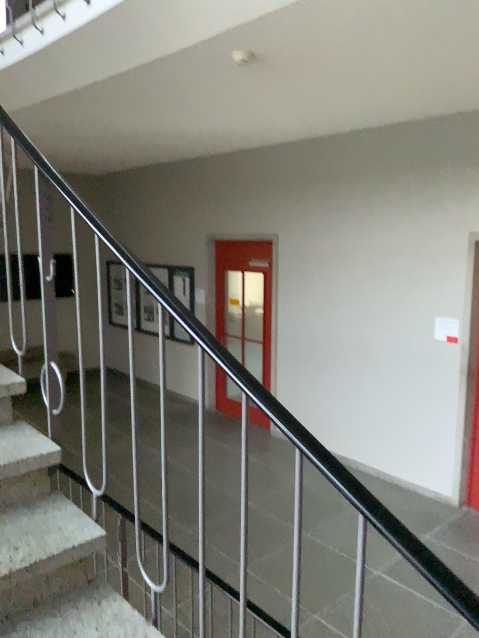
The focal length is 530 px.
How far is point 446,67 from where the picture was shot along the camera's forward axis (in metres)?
3.16

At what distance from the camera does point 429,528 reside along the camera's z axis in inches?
185

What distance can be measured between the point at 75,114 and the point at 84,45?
123cm

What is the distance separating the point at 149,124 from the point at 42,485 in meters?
3.66

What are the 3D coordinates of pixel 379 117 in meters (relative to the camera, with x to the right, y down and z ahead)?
(1.22, -1.69, 4.61)

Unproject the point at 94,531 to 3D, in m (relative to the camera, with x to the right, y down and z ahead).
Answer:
(-0.42, 0.64, 1.56)

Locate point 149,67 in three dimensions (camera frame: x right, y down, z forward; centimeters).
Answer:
(-53, -145, 317)

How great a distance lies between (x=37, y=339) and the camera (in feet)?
6.46

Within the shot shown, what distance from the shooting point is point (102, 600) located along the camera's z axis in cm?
149

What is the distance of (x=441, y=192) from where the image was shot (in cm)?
465

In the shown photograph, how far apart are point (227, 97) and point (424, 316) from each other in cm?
259

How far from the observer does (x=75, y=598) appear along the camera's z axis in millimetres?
1497

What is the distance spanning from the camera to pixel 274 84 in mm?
3512

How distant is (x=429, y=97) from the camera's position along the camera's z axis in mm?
3857

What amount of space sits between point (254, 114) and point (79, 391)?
3.34 metres

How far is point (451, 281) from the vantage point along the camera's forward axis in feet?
15.1

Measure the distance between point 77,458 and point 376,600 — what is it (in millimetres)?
2678

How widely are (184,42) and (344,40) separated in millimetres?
832
